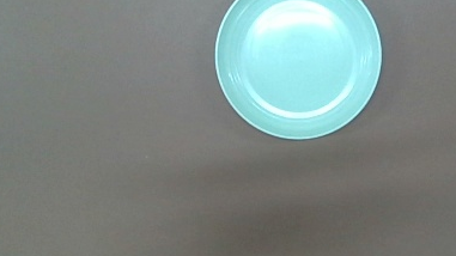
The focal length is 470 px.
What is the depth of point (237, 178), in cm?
59.5
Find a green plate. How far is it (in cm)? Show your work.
Position in the image: (297, 38)
Edges: (216, 56), (381, 56)
Apparent size = 381 - 216 = 165 px
Real size: about 19.7 cm
Depth = focal length * real size / apparent size = 470 * 19.7 / 165 = 56.1 cm
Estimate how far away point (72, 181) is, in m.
0.594
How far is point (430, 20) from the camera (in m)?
0.571
